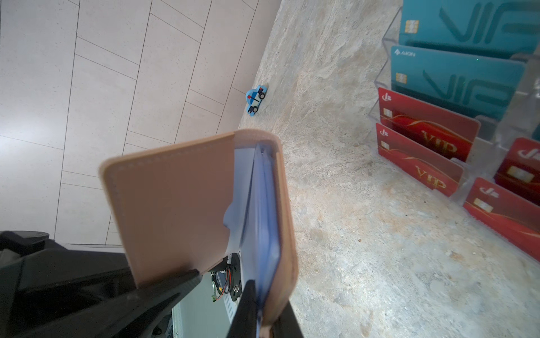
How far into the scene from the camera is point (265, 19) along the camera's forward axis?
59.5 cm

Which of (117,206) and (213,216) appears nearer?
(117,206)

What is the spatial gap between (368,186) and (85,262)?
279 millimetres

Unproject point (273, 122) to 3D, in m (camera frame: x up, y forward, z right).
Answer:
(0.136, 0.463, 0.030)

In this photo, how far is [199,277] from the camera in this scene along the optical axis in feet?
0.39

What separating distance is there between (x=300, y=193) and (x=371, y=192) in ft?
0.41

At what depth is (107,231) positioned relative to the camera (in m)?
0.67

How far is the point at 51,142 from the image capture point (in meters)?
0.52

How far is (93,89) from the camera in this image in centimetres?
50.7

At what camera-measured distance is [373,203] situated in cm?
23.9

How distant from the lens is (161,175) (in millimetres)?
78

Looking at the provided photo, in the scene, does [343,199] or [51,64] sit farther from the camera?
[51,64]

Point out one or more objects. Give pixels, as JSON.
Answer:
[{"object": "clear tiered stand", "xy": [485, 125]}]

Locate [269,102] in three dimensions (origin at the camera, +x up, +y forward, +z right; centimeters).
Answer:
(19.4, 49.5, 2.2)

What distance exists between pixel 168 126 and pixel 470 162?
673 mm

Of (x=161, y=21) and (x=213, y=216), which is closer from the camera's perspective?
(x=213, y=216)

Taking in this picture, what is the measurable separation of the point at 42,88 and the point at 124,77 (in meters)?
0.18

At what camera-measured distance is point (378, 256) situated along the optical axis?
224 millimetres
